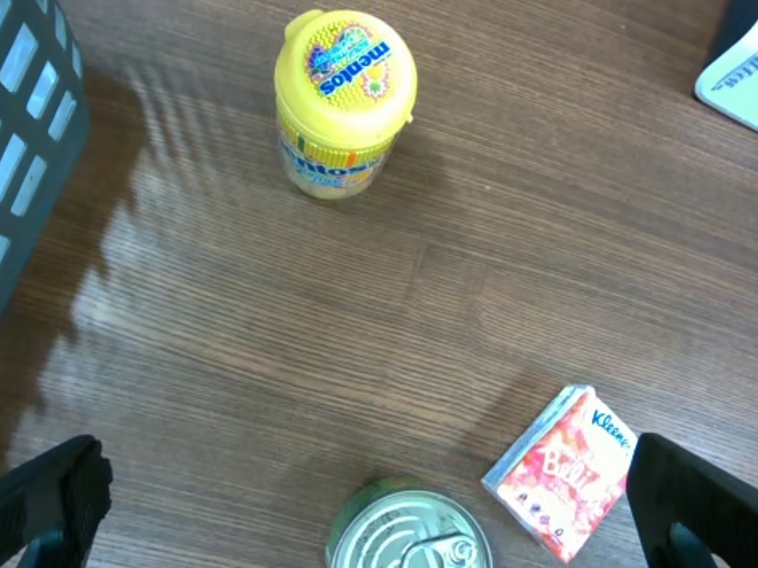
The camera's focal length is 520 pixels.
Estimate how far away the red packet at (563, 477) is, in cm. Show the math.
Actual size ≈ 7.1 cm
Edge pixels: (521, 524), (618, 418)
Size in pixels = sqrt((618 - 521)^2 + (524 - 418)^2) = 144 px
Distance from the camera = focal length * actual size / size in pixels = 520 * 7.1 / 144 = 25.6 cm
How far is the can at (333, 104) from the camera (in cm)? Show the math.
Actual size ≈ 5.4 cm
Edge pixels: (277, 104), (412, 104)
Size in pixels = 412 - 277 = 135 px
Distance from the camera = focal length * actual size / size in pixels = 520 * 5.4 / 135 = 20.8 cm
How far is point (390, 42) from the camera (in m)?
0.20
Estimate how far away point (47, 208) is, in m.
0.26
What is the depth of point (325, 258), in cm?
28.3
